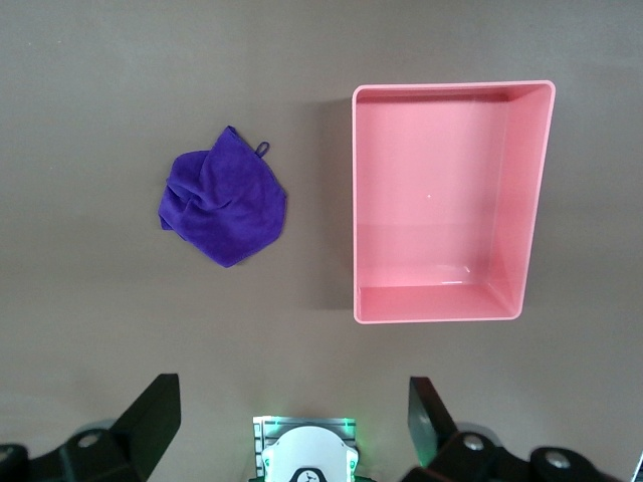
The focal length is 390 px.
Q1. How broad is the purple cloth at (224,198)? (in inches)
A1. 6.7 inches

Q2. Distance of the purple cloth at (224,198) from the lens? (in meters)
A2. 0.584 meters

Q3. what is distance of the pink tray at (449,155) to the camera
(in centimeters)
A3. 57.6 centimeters

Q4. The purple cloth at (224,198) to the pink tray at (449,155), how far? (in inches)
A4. 13.5 inches

